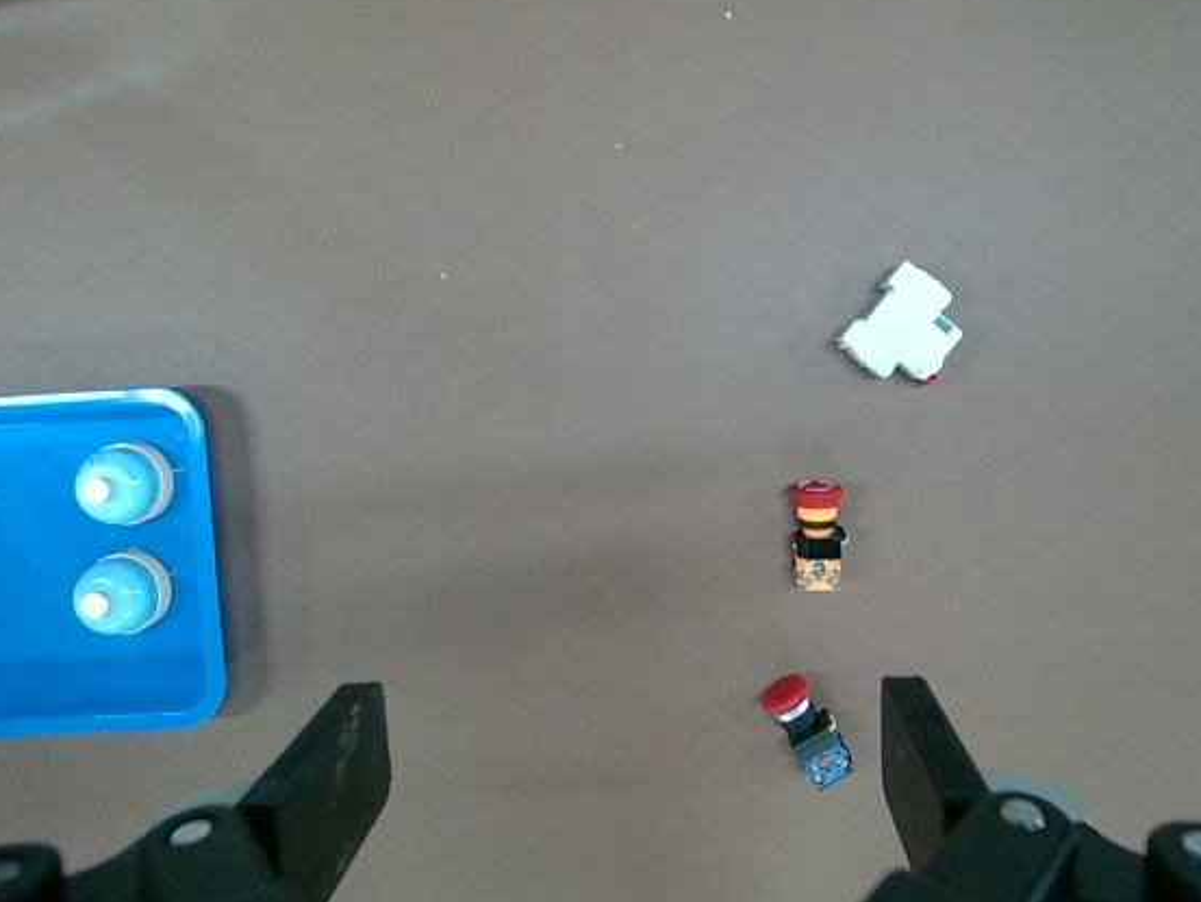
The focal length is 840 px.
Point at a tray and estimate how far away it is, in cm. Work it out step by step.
Position in the image: (64, 677)
Endpoints: (94, 393), (108, 730)
Apparent size = √((108 - 94)² + (730 - 393)²) = 337 px
Real size ≈ 26.3 cm
Depth = focal length × real size / apparent size = 840 × 26.3 / 337 = 65.6 cm
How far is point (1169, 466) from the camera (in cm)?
62.2
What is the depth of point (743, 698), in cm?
64.6
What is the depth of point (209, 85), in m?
0.647
